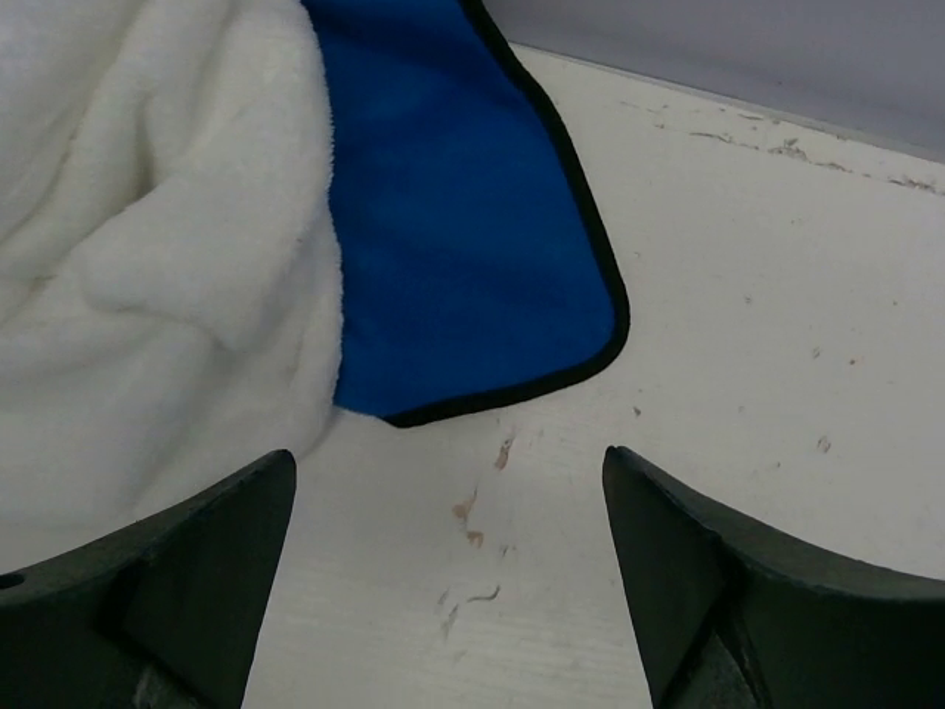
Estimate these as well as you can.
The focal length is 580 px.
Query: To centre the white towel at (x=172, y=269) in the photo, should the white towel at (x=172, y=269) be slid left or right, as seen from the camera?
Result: right
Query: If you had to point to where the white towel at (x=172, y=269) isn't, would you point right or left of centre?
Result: right
